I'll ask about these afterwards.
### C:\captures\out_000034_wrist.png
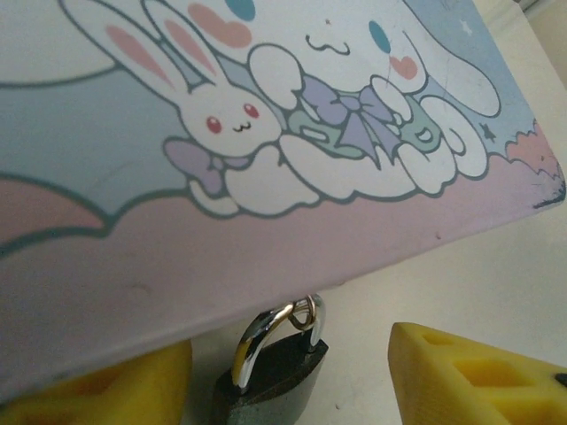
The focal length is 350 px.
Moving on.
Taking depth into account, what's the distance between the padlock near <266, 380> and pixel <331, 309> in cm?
Roughly 4.9 centimetres in a straight line.

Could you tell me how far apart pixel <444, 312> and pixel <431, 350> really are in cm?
roughly 10.6 centimetres

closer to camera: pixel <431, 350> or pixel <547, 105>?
Pixel <431, 350> is the nearer one.

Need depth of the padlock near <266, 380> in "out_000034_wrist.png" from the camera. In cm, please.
I'd estimate 8.9 centimetres.

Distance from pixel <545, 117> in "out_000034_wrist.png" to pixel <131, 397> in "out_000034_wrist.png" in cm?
Roughly 45.8 centimetres.

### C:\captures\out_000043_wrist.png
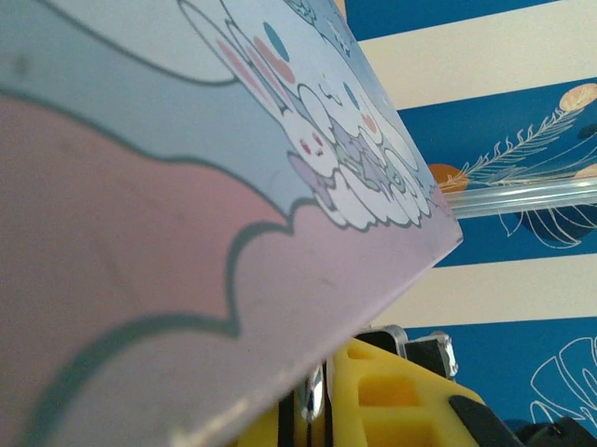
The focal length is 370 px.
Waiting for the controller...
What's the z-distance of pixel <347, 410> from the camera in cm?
Depth: 6.1 centimetres.

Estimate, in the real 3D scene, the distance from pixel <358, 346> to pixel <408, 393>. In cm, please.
About 1.7 centimetres, straight-line.

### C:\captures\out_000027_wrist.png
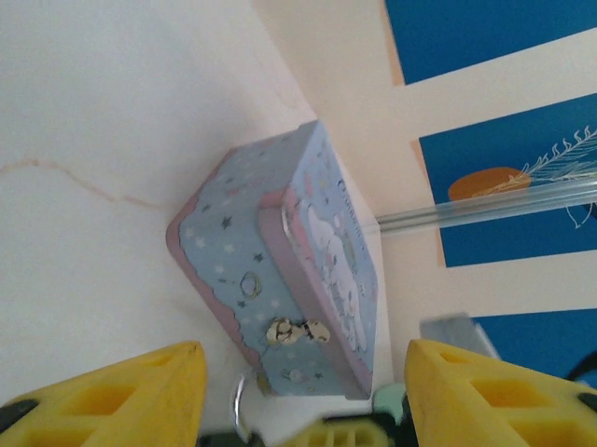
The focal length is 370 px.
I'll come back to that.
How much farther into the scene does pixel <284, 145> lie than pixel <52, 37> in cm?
Looks like 8.4 centimetres.

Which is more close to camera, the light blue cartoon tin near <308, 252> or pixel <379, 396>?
The light blue cartoon tin near <308, 252> is the nearer one.

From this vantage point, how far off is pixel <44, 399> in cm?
The depth is 6.5 centimetres.

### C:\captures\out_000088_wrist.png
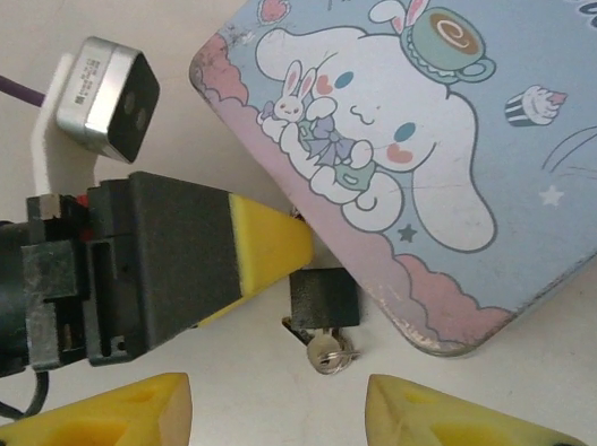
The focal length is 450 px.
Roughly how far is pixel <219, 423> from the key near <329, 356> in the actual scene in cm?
About 7.1 centimetres, straight-line.

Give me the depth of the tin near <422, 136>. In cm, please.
About 15.3 centimetres from the camera.

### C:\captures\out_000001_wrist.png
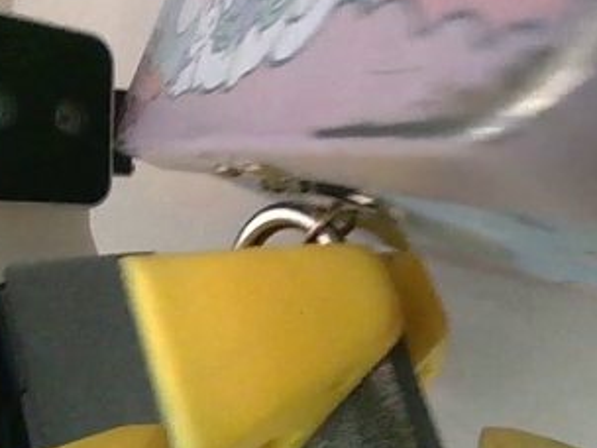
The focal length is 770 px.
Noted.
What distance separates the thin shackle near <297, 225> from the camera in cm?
Approximately 12.9 centimetres.

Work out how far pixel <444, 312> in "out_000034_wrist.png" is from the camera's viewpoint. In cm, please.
16.7 centimetres, roughly.

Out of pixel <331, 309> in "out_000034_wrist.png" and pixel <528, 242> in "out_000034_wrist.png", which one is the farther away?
It's pixel <528, 242> in "out_000034_wrist.png".

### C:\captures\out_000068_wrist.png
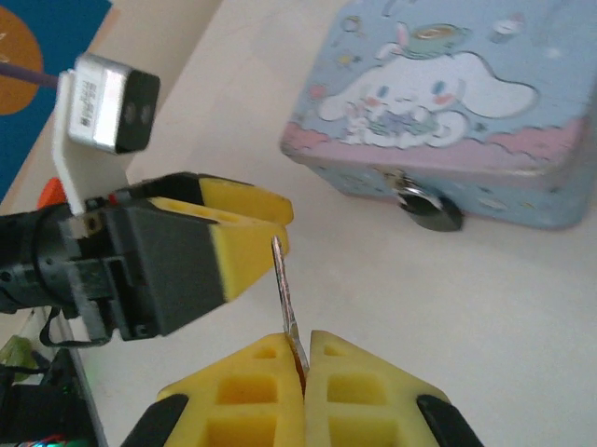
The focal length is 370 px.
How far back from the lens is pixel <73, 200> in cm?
Roughly 18.0 centimetres from the viewpoint.

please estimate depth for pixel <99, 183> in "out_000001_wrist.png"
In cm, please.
The camera is 17.9 centimetres from pixel <99, 183> in "out_000001_wrist.png".

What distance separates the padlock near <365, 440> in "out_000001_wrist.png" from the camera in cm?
It's roughly 11.6 centimetres from the lens.

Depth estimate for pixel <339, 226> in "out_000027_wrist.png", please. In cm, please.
Approximately 26.7 centimetres.

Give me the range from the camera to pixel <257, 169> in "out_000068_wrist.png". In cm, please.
It's roughly 39.6 centimetres from the lens.

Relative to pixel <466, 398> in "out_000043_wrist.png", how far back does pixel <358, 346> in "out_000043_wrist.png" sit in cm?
Approximately 2.1 centimetres.

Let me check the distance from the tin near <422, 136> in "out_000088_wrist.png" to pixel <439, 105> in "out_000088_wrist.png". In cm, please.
1.2 centimetres or so.

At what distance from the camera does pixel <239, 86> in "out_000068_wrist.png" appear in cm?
Roughly 49.3 centimetres from the viewpoint.

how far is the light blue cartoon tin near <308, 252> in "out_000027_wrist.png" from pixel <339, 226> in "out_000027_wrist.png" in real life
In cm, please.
7.2 centimetres or so.

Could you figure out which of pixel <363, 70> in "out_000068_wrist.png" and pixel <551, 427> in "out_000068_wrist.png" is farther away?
It would be pixel <363, 70> in "out_000068_wrist.png".

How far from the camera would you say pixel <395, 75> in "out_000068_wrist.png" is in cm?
21.3 centimetres.

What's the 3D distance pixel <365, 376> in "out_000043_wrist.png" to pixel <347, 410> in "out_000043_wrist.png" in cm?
About 1.2 centimetres.

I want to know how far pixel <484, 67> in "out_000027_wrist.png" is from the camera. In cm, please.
I'd say 49.3 centimetres.

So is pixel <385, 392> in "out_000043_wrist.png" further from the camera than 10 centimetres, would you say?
no

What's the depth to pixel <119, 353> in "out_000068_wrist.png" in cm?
Depth: 44.0 centimetres.

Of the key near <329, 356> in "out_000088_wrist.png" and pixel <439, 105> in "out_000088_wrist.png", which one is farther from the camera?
the key near <329, 356> in "out_000088_wrist.png"

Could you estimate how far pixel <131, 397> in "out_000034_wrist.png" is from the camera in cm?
6.2 centimetres.

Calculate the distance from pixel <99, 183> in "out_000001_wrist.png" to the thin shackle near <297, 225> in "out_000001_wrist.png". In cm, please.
About 6.8 centimetres, straight-line.

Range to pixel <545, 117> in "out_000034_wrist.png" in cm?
About 37.2 centimetres from the camera.

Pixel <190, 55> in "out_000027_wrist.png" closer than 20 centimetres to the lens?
no

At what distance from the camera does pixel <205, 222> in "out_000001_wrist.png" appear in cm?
Somewhere near 34.4 centimetres.

